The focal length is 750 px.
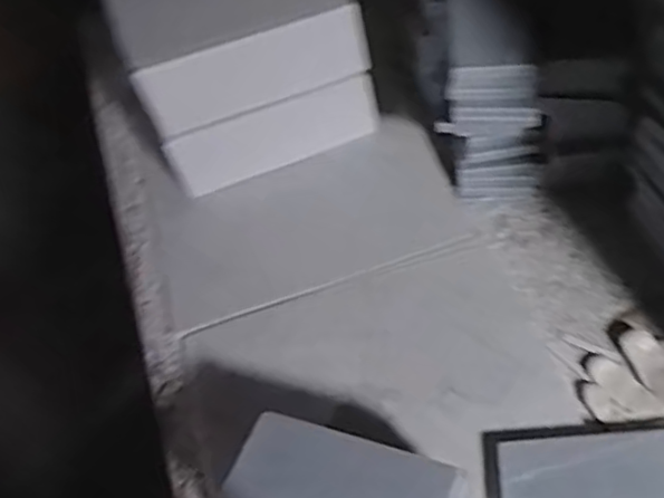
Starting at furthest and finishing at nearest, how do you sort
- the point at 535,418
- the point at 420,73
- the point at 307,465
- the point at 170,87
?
1. the point at 420,73
2. the point at 170,87
3. the point at 535,418
4. the point at 307,465

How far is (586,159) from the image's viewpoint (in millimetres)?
719

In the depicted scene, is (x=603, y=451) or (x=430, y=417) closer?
(x=603, y=451)

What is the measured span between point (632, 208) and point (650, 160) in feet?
0.315

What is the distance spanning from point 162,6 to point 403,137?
0.300 metres

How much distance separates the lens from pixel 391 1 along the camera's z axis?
3.981ft

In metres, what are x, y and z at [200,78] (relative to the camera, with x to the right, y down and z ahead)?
(-0.125, -0.169, 0.794)

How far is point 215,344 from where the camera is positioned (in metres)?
0.740

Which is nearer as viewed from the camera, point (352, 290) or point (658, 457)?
point (658, 457)

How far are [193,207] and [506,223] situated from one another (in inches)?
13.46

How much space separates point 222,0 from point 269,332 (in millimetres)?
408

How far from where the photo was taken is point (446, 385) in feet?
2.188

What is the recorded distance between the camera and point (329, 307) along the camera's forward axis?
2.419 feet

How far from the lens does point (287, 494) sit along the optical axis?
1.696 feet

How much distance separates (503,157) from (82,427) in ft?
4.551

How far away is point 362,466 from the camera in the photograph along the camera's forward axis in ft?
1.689

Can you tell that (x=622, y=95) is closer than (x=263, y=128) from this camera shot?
Yes

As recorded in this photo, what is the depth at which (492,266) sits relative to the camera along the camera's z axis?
74.6 centimetres

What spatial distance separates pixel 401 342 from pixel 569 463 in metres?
0.201

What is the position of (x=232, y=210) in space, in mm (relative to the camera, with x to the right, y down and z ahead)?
(-104, -42, 868)

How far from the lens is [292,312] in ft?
2.440

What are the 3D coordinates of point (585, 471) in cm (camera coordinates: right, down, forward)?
(19.9, 17.6, 56.4)

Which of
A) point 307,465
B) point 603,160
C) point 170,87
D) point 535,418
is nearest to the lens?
point 307,465
